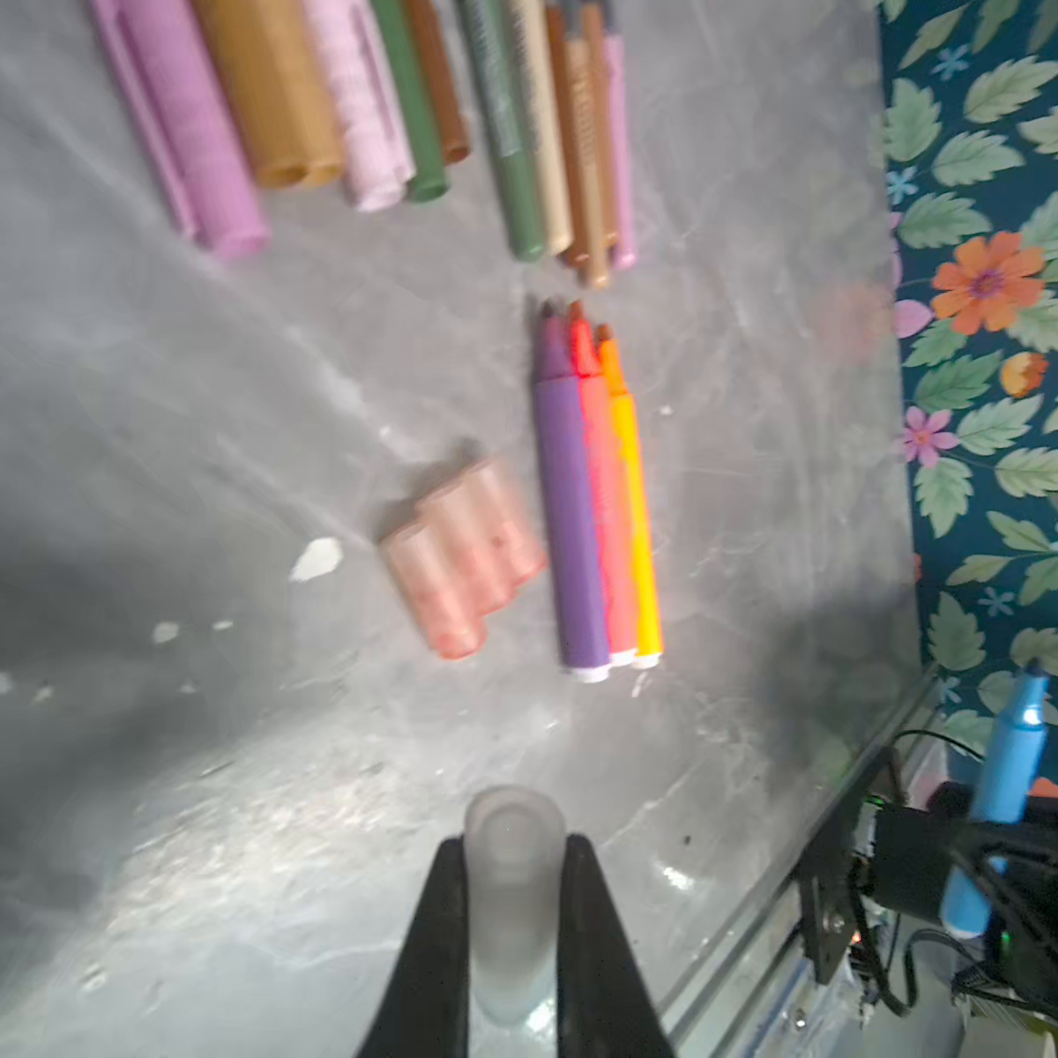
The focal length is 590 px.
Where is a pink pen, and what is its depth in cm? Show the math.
Location: (152, 38)
Edges: (142, 137), (226, 106)
Span in the image = sqrt((226 - 142)**2 + (137 - 106)**2) = 90 px
Physical span ~ 1.8 cm
Distance from the camera = focal length * physical span / span in the image = 590 * 1.8 / 90 = 11.8 cm
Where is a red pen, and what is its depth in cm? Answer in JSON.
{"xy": [593, 387], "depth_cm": 20.8}
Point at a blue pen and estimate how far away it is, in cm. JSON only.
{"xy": [1017, 736], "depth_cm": 22.2}
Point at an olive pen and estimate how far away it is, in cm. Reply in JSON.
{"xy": [511, 152], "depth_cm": 19.0}
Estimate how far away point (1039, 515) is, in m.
0.575
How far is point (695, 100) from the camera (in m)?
0.299
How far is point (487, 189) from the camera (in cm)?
19.3
